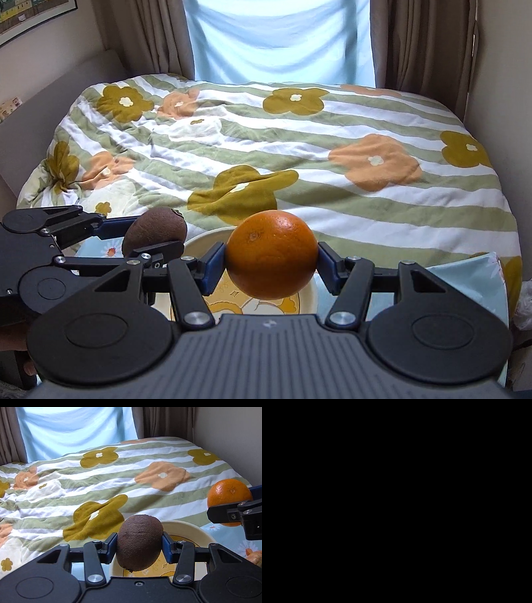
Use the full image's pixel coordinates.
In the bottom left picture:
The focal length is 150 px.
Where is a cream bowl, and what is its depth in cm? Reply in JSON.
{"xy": [194, 533], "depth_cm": 27.0}
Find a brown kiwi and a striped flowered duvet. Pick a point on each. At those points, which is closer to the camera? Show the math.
Brown kiwi: pixel (139, 542), depth ≈ 12.2 cm
Striped flowered duvet: pixel (102, 483), depth ≈ 74.6 cm
Compare the depths: 12.2 < 74.6
Closer to the camera: brown kiwi
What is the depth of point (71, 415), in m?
1.069
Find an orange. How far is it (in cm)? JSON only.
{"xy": [229, 494], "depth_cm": 13.1}
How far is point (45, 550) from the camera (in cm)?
47.0
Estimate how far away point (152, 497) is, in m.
0.630
